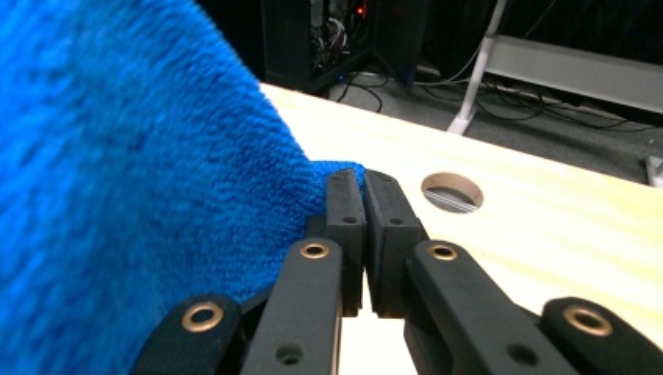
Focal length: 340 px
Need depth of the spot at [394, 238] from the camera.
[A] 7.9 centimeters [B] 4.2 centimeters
[A]
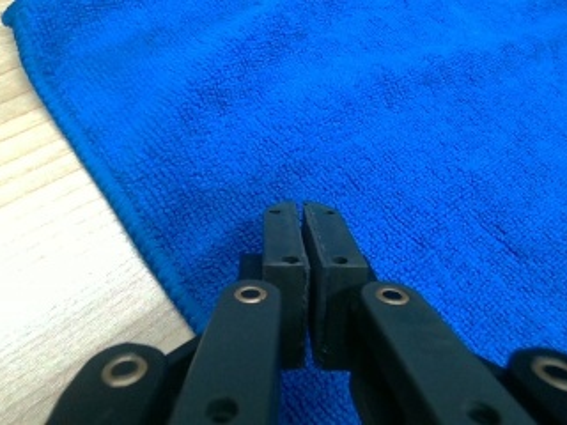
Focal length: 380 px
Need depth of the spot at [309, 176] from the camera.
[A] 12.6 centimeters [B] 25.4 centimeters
[A]
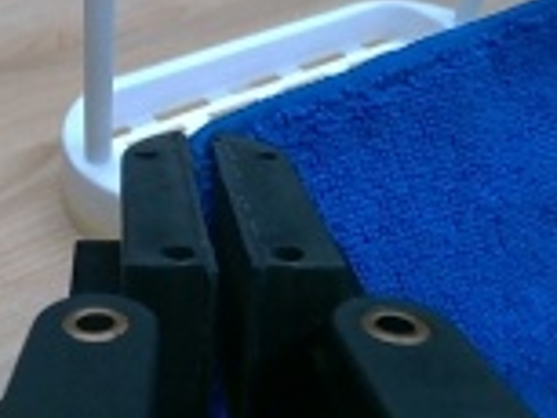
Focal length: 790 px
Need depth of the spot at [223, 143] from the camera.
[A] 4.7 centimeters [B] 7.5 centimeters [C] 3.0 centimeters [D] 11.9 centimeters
[D]
